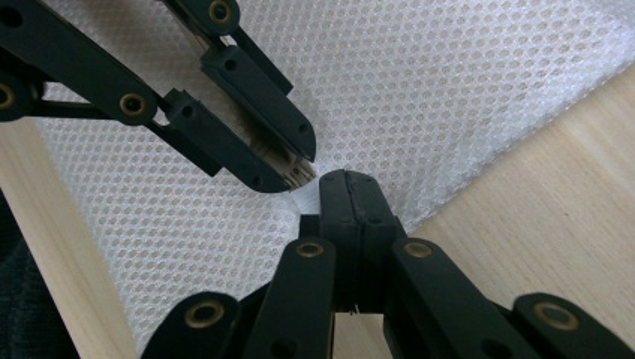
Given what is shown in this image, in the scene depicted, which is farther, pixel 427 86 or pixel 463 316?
pixel 427 86

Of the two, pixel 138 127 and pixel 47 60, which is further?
pixel 138 127

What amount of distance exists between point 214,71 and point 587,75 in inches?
4.59

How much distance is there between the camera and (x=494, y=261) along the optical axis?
0.11 meters

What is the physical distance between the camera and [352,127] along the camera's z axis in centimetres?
11.6

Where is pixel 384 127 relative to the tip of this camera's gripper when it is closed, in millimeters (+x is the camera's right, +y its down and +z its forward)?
(15, -25, 2)

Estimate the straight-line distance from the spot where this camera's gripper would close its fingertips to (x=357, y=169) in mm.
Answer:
11

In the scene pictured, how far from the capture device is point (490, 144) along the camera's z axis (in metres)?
0.11

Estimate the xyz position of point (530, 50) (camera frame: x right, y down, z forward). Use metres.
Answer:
(0.072, -0.044, 0.109)

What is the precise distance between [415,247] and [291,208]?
50mm

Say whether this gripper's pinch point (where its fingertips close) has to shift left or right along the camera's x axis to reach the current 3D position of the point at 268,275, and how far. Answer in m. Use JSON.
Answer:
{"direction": "left", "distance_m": 0.024}

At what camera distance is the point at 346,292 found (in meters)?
0.07

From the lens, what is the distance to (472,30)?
113mm

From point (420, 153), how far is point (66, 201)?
0.14 metres

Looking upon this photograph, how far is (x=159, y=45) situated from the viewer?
130 mm

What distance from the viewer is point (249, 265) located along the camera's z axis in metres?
0.11

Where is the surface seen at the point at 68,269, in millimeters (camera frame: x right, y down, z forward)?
(-99, 36, 128)

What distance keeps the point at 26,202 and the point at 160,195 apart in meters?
0.06

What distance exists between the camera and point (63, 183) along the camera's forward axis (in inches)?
5.24

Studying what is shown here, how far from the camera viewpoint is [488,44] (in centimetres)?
11.2

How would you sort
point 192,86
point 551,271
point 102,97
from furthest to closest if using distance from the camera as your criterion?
point 192,86
point 551,271
point 102,97

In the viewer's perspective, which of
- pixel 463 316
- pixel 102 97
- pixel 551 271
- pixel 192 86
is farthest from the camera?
pixel 192 86

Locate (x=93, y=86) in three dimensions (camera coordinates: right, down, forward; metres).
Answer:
(-0.047, -0.020, 0.068)

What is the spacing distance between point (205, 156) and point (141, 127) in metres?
0.06

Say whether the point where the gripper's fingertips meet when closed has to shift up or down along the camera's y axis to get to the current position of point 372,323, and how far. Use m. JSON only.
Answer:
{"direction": "down", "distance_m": 0.042}

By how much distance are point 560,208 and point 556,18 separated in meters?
0.06
